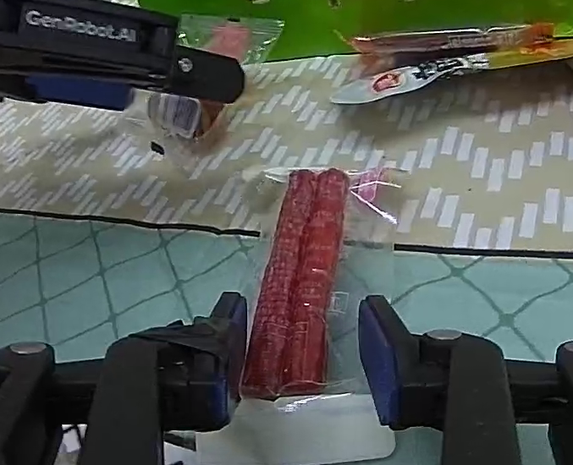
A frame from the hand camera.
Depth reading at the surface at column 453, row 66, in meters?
0.24 m.
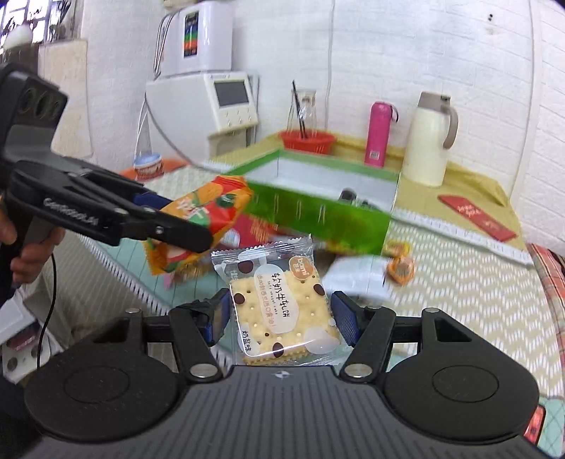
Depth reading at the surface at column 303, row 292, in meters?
0.14 m.
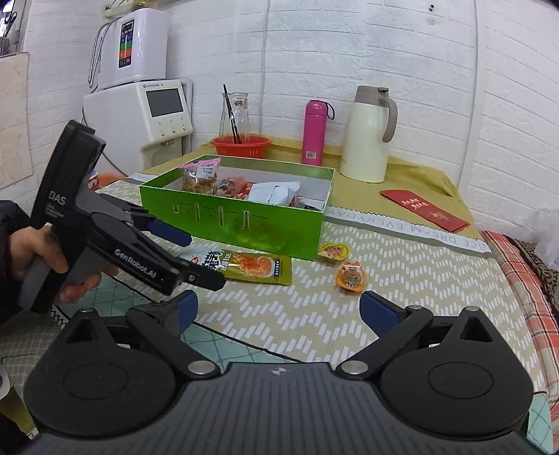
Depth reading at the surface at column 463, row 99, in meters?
0.56 m.
